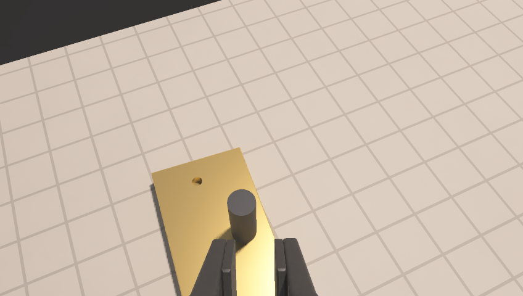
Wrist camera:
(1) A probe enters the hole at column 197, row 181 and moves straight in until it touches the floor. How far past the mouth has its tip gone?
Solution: 0.5 centimeters
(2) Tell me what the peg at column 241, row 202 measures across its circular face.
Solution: 1.3 centimeters
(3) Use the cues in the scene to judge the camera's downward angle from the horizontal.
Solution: 58°
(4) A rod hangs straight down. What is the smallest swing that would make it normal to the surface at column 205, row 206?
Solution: 0°
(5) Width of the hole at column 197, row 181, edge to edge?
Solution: 0.6 centimeters
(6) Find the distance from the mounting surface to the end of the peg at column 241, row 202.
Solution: 3.6 centimeters
